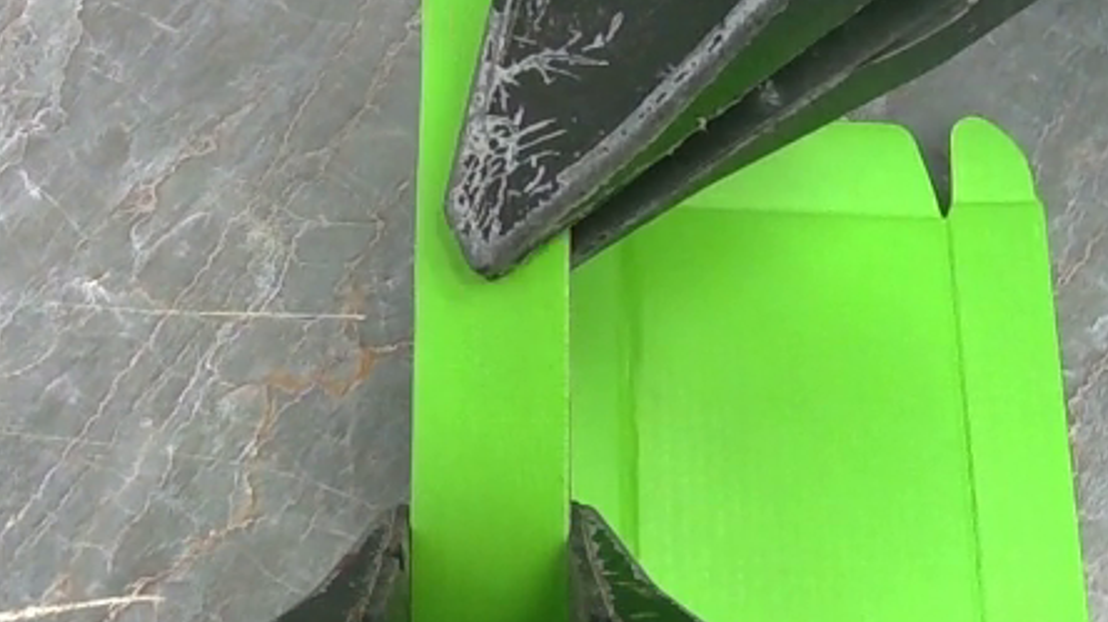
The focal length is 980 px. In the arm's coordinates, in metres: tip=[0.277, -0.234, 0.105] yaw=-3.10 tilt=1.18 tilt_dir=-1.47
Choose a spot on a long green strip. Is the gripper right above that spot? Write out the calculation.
Long green strip: at (492, 493)
Going straight down, the gripper lands at: (489, 535)
Gap right in the picture ≈ 0.003 m
Gap up in the picture ≈ 0.002 m
Picture right, in the arm's axes = (cos(yaw), sin(yaw)) = (cos(-3.10), sin(-3.10)) = (-0.999, -0.042)
Picture up, in the arm's axes = (-sin(yaw), cos(yaw)) = (0.042, -0.999)
Move = gap right × picture right + gap up × picture up = 0.003 × (-0.999, -0.042) + 0.002 × (0.042, -0.999) = (-0.003, -0.002) m
Goal = tip + move = (0.277, -0.234) + (-0.003, -0.002) = (0.274, -0.236) m
Length of the move = √((-0.003)² + (-0.002)²) = 0.004 m
Lined up (within 0.02 m)? 0.004 < 0.02, so yes
